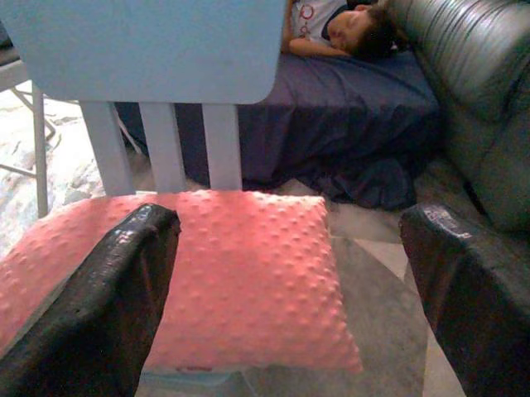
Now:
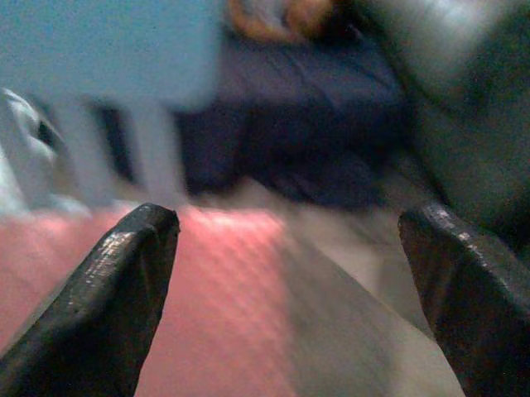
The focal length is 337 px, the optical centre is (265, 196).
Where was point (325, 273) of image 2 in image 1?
[362, 264]
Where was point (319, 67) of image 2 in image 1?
[359, 78]
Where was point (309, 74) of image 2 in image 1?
[349, 84]
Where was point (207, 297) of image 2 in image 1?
[273, 252]
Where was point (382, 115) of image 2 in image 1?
[418, 121]
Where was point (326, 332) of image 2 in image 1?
[362, 316]
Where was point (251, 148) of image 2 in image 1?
[295, 151]
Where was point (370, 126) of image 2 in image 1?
[406, 131]
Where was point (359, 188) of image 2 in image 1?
[395, 189]
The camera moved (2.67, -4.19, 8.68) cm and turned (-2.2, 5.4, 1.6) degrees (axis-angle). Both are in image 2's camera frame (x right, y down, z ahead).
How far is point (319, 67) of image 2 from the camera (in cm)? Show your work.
In image 1: (359, 78)
Lens distortion: small
With the camera's turn undone = (359, 78) rotated by (2.2, -5.4, -1.6) degrees = (323, 64)
Parallax in x = 323 - 319 = 4 px, too small to triangulate
Depth by eye: about 84.6 cm
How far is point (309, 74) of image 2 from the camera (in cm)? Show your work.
In image 1: (349, 84)
Lens distortion: small
With the camera's turn undone = (349, 84) rotated by (2.2, -5.4, -1.6) degrees = (314, 70)
Parallax in x = 314 - 309 = 5 px, too small to triangulate
Depth by eye: about 82.5 cm
